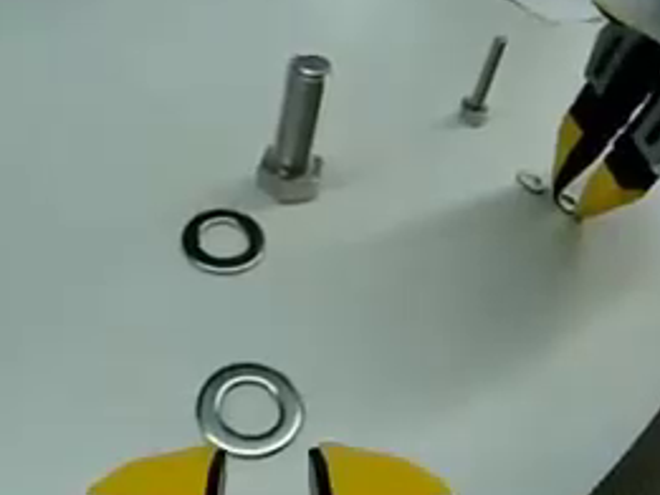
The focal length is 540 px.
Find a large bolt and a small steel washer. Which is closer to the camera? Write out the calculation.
Large bolt: pixel (287, 172), depth ~ 25.2 cm
Small steel washer: pixel (236, 375), depth ~ 18.9 cm
Depths: 18.9 < 25.2
Closer to the camera: small steel washer
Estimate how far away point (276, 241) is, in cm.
23.9
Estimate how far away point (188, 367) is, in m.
0.190
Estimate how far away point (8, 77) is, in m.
0.313
